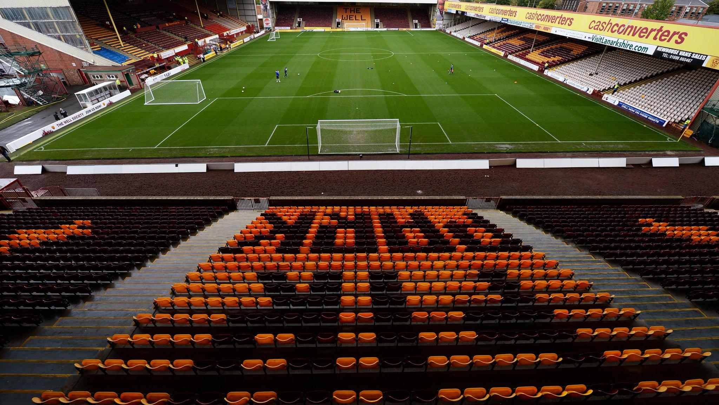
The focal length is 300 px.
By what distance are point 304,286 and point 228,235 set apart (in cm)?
607

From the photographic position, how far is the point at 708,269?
8.87 meters

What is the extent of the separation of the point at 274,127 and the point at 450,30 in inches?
2530

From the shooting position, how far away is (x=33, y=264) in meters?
8.93

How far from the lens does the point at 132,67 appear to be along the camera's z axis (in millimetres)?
34812

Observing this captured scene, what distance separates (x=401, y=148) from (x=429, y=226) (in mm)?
10846

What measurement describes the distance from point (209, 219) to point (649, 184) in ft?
82.2

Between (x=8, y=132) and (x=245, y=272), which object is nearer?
(x=245, y=272)

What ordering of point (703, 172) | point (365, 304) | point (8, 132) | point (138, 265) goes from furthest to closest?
1. point (8, 132)
2. point (703, 172)
3. point (138, 265)
4. point (365, 304)

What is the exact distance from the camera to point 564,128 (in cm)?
2470

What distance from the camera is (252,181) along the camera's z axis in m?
18.7

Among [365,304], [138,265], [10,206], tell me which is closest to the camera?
[365,304]

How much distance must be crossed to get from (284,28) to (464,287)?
271 feet

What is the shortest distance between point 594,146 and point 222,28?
6681 centimetres

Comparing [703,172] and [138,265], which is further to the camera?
[703,172]

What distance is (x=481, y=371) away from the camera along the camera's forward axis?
20.4 ft

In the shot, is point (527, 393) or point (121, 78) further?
point (121, 78)

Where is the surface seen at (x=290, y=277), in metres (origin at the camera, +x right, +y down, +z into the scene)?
(-1.98, 2.15, 8.55)

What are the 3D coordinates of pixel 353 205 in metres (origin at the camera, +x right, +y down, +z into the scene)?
(-0.33, 0.14, 16.02)

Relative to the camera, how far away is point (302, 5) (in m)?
79.4

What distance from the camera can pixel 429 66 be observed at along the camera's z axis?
136ft

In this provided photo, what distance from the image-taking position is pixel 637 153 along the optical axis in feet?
69.5

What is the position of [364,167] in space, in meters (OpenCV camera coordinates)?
(0.31, -2.30, 19.73)
